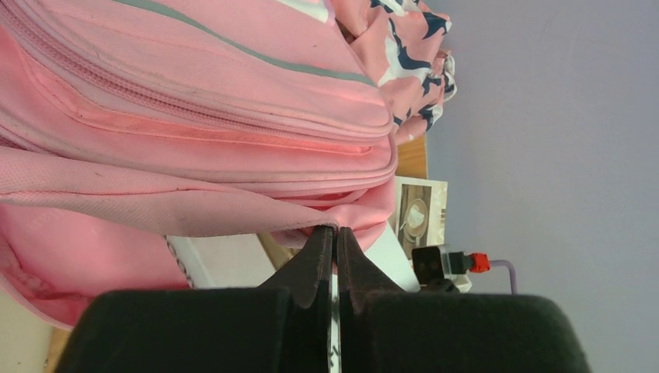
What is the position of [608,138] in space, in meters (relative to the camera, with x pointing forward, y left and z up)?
(0.526, -0.433, 0.081)

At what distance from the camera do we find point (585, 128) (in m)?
0.54

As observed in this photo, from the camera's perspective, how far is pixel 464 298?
0.03m

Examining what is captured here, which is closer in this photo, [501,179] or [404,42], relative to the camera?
[404,42]

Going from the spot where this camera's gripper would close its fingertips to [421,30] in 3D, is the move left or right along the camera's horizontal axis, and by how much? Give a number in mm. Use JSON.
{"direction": "right", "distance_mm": 131}

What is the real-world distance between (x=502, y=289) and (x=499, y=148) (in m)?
0.29

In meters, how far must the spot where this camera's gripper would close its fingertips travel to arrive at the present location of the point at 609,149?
0.58

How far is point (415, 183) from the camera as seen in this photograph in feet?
1.93

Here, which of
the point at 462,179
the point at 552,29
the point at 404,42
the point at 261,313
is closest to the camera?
the point at 261,313

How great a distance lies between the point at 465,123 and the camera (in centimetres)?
68.7

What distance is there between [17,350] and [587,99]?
76.0cm

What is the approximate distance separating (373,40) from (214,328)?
0.47 metres

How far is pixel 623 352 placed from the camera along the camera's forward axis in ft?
1.84

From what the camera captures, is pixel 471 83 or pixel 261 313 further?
pixel 471 83

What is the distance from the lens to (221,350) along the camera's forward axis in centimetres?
3.1

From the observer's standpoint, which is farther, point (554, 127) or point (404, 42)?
point (554, 127)

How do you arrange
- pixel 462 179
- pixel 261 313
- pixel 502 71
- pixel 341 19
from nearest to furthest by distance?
pixel 261 313
pixel 341 19
pixel 502 71
pixel 462 179

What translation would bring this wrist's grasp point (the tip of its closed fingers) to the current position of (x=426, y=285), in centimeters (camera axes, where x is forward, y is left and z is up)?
(21.5, -9.9, -8.6)

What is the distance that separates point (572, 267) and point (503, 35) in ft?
1.44

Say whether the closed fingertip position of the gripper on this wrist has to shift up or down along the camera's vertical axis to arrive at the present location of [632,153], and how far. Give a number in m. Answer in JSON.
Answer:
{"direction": "up", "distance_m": 0.074}

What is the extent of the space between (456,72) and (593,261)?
428 millimetres

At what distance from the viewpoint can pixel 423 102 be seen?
54.1cm

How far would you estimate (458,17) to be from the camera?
2.167 feet

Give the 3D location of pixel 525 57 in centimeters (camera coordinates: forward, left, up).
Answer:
(58.9, -33.7, 23.4)

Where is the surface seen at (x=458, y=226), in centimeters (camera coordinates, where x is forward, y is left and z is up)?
(74.1, -27.1, -8.1)

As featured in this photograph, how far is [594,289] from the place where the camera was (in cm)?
57.6

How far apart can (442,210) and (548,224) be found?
0.616ft
